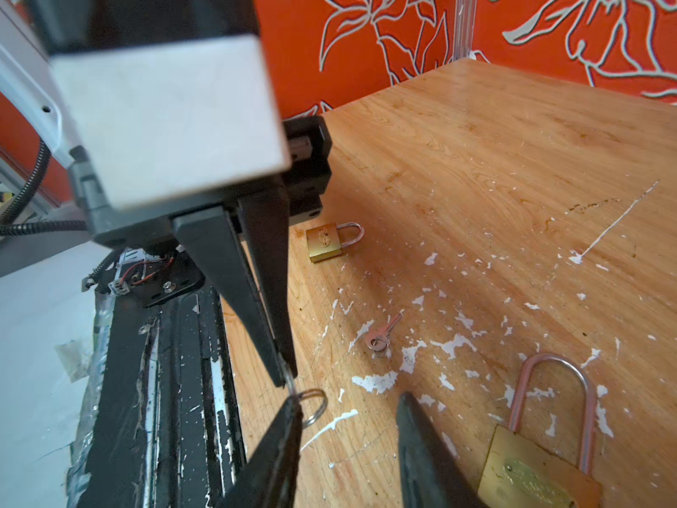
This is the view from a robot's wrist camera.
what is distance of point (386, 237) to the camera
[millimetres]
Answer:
Looks like 352 millimetres.
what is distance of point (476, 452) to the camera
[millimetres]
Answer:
Looks like 197 millimetres.
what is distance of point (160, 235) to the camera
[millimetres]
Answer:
Looks like 121 millimetres.
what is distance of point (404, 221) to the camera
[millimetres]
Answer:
Looks like 365 millimetres.
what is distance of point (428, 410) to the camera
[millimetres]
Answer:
Looks like 220 millimetres.
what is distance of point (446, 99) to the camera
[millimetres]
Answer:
Looks like 584 millimetres.
